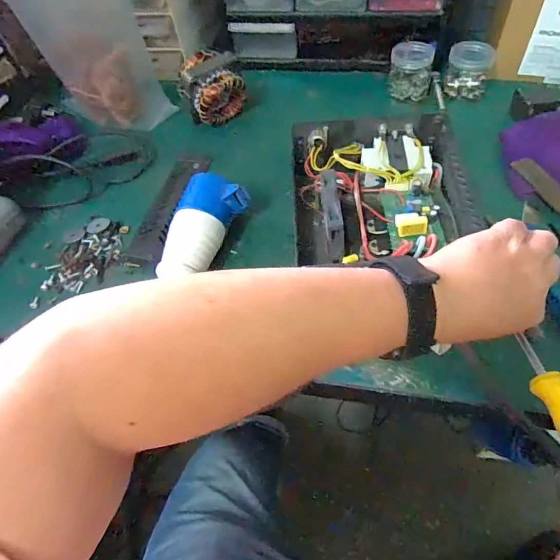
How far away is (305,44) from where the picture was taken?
70.2 cm

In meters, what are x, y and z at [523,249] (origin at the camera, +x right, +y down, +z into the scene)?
(0.171, -0.022, 0.275)

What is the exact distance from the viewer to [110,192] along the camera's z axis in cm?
57.3

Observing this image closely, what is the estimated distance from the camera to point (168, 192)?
0.563 meters

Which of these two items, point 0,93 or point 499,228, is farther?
point 0,93

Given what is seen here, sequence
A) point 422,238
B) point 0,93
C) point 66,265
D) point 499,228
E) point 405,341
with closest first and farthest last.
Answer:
point 405,341 → point 499,228 → point 422,238 → point 66,265 → point 0,93

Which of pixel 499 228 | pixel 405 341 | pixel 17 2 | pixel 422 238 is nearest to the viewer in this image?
pixel 405 341

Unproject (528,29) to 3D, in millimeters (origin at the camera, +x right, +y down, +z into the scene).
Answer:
(372, -373, 577)

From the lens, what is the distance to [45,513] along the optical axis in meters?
0.161

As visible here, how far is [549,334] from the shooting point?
0.382 meters

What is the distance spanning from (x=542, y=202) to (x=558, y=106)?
0.173m

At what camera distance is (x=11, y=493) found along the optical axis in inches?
6.05

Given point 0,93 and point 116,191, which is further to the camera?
point 0,93

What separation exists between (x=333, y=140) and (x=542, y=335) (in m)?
0.301

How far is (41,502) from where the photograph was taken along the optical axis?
160mm

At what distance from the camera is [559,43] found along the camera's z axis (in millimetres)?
571

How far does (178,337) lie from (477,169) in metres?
0.506

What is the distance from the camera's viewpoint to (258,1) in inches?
25.27

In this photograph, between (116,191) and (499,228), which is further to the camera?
(116,191)

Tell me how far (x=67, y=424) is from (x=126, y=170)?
49.3 cm

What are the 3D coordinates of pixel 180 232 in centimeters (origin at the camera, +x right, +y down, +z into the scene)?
(-10.5, -5.2, 44.5)

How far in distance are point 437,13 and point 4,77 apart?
684 millimetres

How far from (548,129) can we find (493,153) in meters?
0.074
